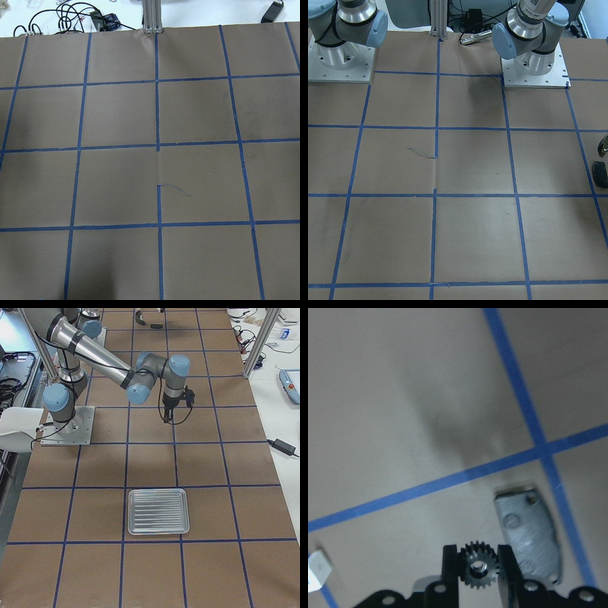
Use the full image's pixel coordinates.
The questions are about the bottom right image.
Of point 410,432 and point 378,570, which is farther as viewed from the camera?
point 378,570

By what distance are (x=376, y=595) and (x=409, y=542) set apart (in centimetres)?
15.8

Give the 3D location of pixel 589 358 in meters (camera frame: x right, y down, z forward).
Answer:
(0.095, -0.071, 0.210)

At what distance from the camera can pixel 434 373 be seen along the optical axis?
0.733 ft

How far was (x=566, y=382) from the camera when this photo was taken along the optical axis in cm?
21.5

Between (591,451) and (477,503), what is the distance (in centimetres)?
9.9

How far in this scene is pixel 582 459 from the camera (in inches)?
8.95

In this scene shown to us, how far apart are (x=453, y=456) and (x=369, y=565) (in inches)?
5.26

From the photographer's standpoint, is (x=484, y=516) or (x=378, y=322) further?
(x=484, y=516)

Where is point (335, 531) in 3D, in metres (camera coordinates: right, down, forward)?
(-0.113, 0.068, 0.267)

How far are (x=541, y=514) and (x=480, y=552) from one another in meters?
0.103

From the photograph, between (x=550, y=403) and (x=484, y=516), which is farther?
(x=484, y=516)

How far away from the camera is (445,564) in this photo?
0.131m

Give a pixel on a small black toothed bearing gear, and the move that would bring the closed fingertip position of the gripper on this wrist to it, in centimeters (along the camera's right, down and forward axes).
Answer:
(478,568), offset (-0.1, -0.6, -2.3)

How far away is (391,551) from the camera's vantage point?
0.265m

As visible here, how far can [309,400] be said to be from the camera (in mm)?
239

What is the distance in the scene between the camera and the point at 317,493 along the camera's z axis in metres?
0.259

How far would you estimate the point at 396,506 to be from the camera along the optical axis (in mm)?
254
